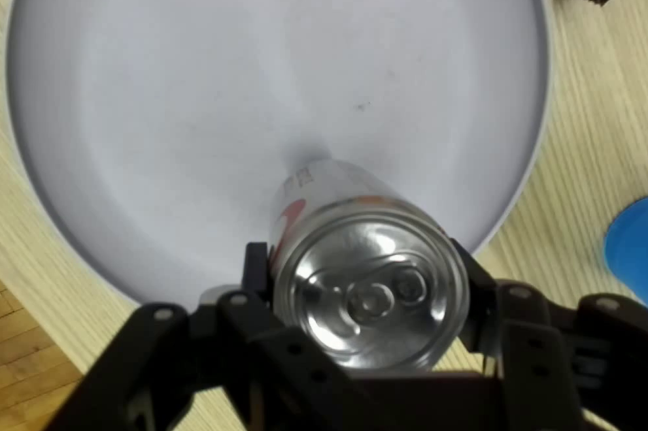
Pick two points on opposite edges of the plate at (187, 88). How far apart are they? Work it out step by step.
Physical span ≈ 26.3 cm
Edge pixels: (17, 147), (537, 147)
Apparent span = 537 - 17 = 520 px
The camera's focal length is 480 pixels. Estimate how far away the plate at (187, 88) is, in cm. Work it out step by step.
Depth = focal length × physical span / apparent span = 480 × 26.3 / 520 = 24.3 cm
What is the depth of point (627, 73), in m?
0.243
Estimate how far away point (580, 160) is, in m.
0.259
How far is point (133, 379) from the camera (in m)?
0.093
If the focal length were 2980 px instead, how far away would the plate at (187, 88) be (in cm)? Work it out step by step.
Depth = focal length × physical span / apparent span = 2980 × 26.3 / 520 = 150.7 cm
